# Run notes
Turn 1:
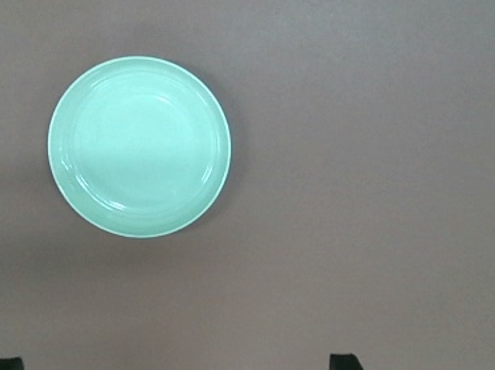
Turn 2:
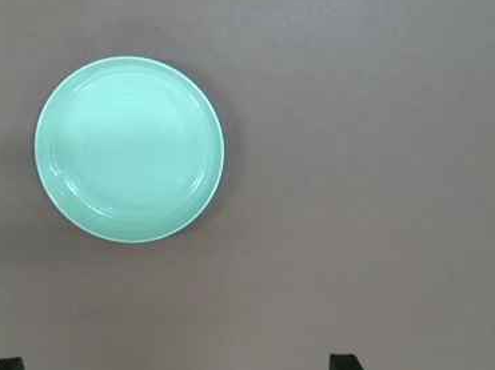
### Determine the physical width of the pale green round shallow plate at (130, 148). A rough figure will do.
0.20 meters

